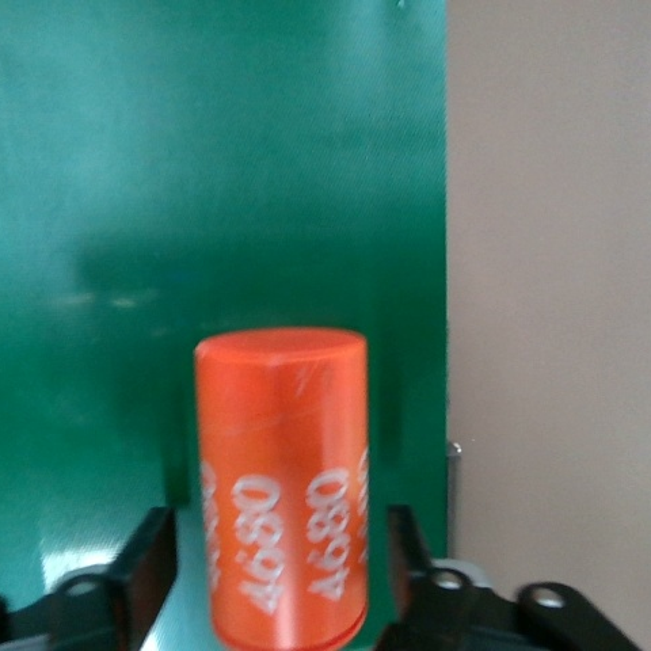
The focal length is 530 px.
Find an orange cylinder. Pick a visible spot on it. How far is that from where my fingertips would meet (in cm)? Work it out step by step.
Where the fingertips would meet: pixel (283, 530), depth ≈ 16.4 cm
Orange cylinder: pixel (282, 482), depth ≈ 12.1 cm
Forward = object depth − fingertip depth = 12.1 − 16.4 = -4.3 cm
Right of the fingertips ≈ 0.3 cm
Down from the fingertips ≈ -2.8 cm
Total distance = √(forward² + right² + down²) = √((-4.3)² + 0.3² + (-2.8)²) = 5.1 cm
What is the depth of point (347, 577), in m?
0.133
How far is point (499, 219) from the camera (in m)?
0.244
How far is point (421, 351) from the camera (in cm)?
16.8
